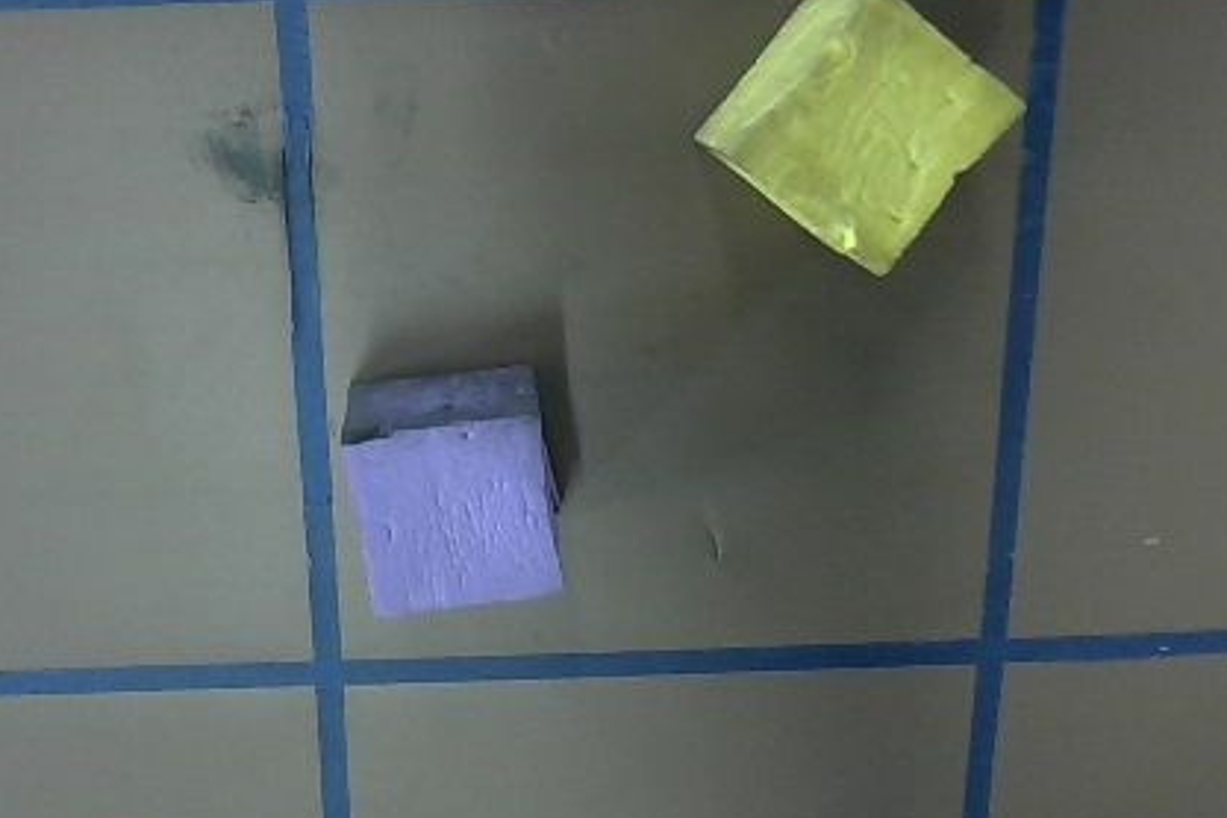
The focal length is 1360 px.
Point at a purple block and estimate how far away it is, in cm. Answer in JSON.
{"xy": [454, 498], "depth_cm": 40.6}
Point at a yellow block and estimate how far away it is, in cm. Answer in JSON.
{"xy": [860, 125], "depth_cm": 38.1}
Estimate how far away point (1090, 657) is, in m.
0.494
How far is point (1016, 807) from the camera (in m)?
0.511
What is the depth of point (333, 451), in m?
0.462
